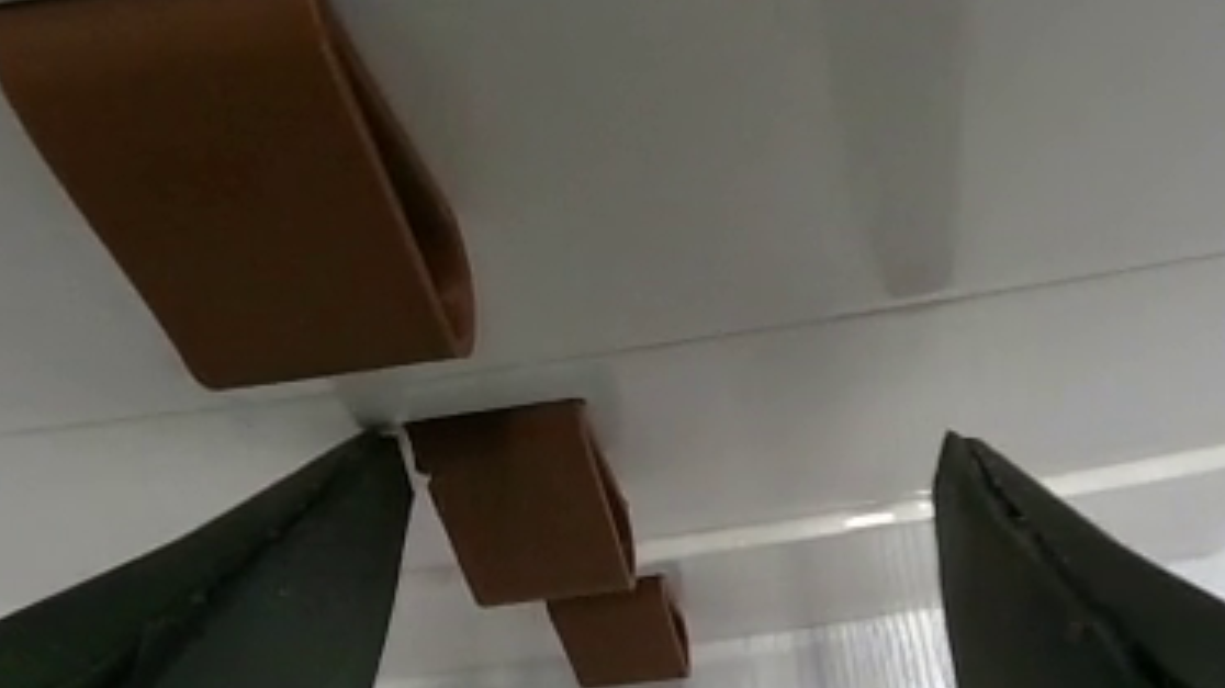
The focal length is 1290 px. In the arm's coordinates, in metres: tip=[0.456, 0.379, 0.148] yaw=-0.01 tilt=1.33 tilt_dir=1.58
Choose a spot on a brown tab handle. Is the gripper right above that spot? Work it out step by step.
Brown tab handle: at (205, 110)
Spot straight below the gripper: (730, 669)
Gap right in the picture ≈ -0.024 m
Gap up in the picture ≈ 0.000 m
Picture right, in the arm's axes = (cos(yaw), sin(yaw)) = (cos(-0.01), sin(-0.01)) = (1.000, -0.010)
Picture up, in the arm's axes = (-sin(yaw), cos(yaw)) = (0.010, 1.000)
Move = gap right × picture right + gap up × picture up = -0.024 × (1.000, -0.010) + 0.000 × (0.010, 1.000) = (-0.024, 0.000) m
Goal = tip + move = (0.456, 0.379) + (-0.024, 0.000) = (0.432, 0.379) m
Length of the move = √((-0.024)² + 0.000²) = 0.024 m
Lined up (within 0.02 m)? 0.024 ≥ 0.02, so no
